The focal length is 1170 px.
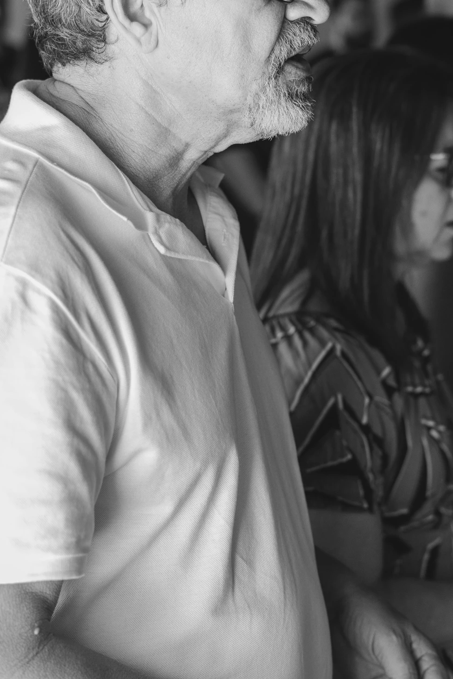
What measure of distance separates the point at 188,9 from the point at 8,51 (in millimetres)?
4813

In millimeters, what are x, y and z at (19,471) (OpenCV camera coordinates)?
(-135, 86, 779)

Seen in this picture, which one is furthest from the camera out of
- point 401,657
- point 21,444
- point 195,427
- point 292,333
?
point 292,333

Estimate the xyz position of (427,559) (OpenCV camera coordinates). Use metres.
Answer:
(0.28, 0.31, 1.64)

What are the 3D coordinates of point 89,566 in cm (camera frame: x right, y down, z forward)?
(-10, 17, 90)

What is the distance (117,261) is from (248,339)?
24 cm

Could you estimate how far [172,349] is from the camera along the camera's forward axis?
0.91 m

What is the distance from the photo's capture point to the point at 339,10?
21.2 feet

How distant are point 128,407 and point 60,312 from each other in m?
0.10

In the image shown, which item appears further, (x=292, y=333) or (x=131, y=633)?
(x=292, y=333)

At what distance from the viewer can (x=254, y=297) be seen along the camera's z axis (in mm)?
1718

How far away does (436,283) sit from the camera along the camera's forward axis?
2.12 metres

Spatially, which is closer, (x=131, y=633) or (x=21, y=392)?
(x=21, y=392)

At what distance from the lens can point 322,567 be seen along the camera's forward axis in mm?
1335

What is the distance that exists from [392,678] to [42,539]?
0.60m

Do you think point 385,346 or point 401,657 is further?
point 385,346

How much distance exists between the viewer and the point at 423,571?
164cm

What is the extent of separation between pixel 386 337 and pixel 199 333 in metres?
0.71

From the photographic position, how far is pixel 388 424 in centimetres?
155

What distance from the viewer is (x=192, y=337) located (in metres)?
0.94

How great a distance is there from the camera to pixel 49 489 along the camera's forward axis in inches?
31.1

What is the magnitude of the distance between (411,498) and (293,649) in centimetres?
61

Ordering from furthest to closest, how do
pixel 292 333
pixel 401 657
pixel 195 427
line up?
pixel 292 333 > pixel 401 657 > pixel 195 427
